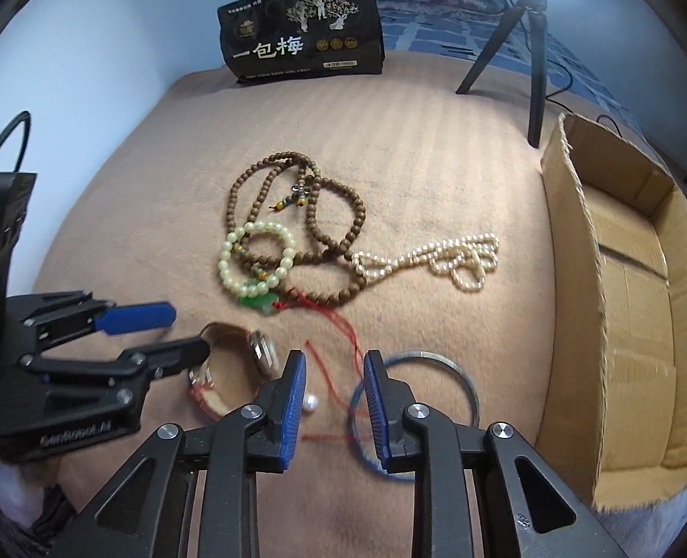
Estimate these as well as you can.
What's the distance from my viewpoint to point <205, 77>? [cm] Looking through the camera, point <205, 77> is about 41 centimeters away.
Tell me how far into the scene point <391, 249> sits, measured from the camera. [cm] Point <391, 249> lies at roughly 18 centimeters from the camera.
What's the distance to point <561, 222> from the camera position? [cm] The camera sees point <561, 222> at a depth of 14 centimeters.
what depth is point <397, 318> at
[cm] The camera is separated from point <397, 318> by 16 centimeters.
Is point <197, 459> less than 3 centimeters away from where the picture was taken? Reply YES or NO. NO
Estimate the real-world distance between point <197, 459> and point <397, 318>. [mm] The 3D distance between point <197, 459> and point <397, 318> comes to 123 millimeters.
